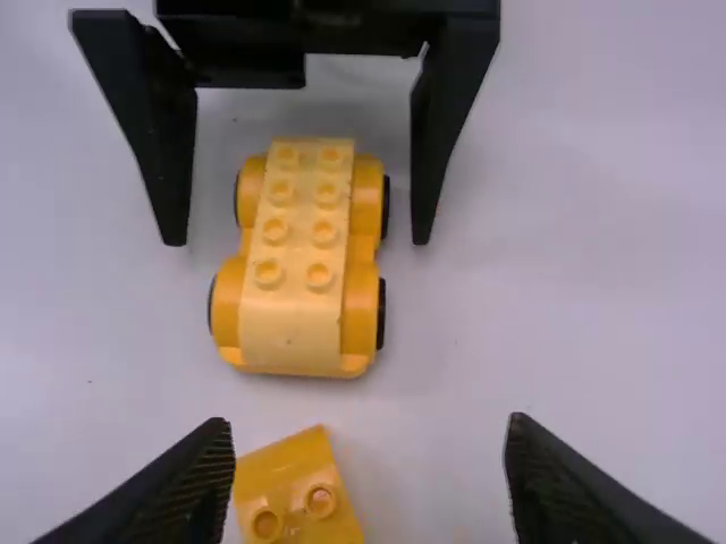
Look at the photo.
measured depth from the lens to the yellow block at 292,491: 128 mm
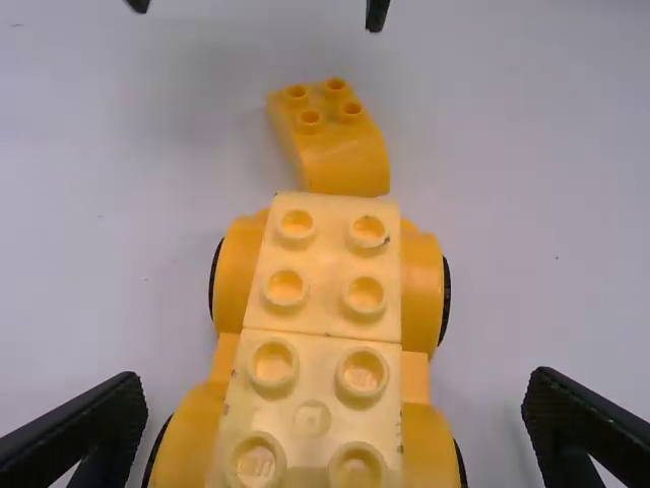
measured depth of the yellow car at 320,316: 79 mm
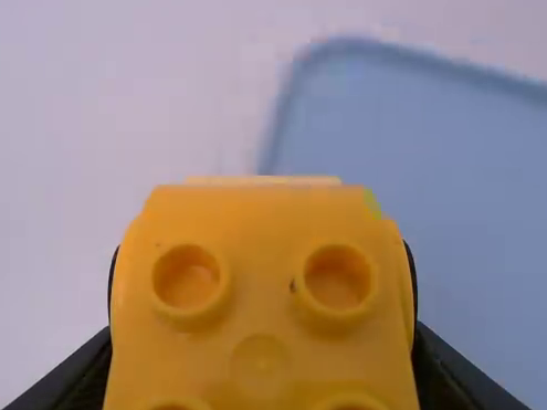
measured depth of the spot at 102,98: 205 mm
